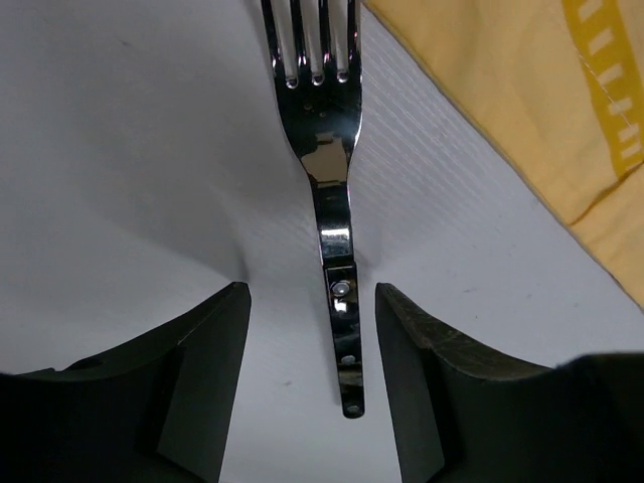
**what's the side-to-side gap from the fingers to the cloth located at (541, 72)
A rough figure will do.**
67 mm to the right

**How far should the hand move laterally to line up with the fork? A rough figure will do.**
4 mm to the right

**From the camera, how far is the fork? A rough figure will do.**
about 110 mm

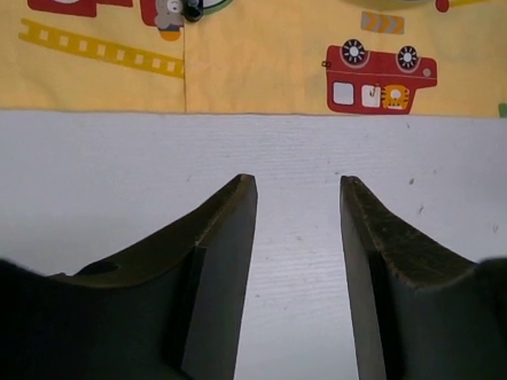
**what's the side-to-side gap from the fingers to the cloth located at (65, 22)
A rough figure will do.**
139 mm to the left

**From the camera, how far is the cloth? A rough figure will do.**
about 262 mm

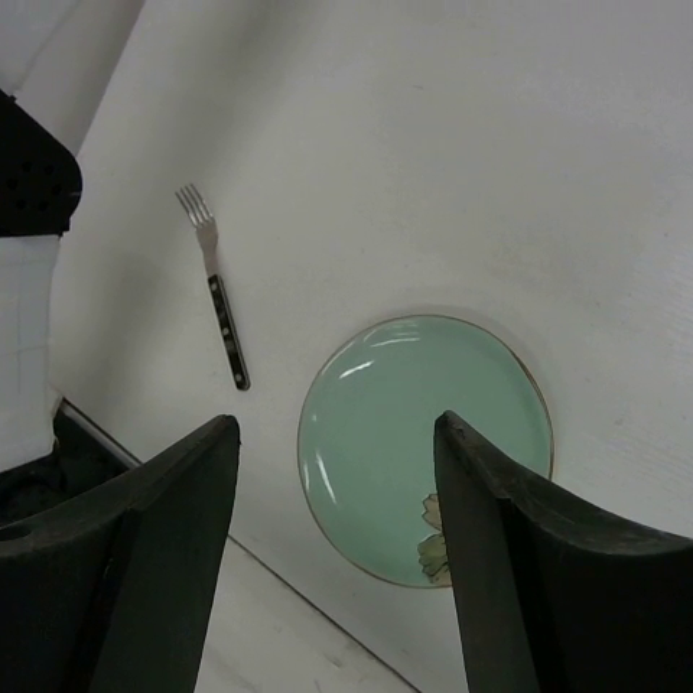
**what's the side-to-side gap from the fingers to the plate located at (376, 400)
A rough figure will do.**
23 mm to the right

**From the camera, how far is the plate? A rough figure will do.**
about 455 mm

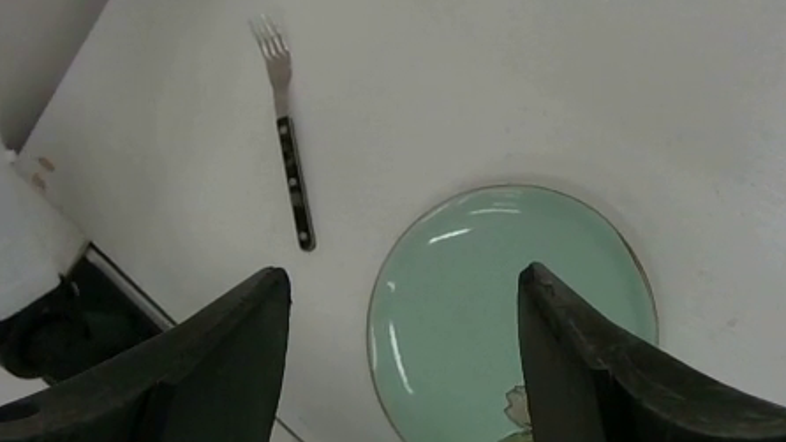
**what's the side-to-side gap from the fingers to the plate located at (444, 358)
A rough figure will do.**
19 mm to the right

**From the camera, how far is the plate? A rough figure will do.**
about 481 mm

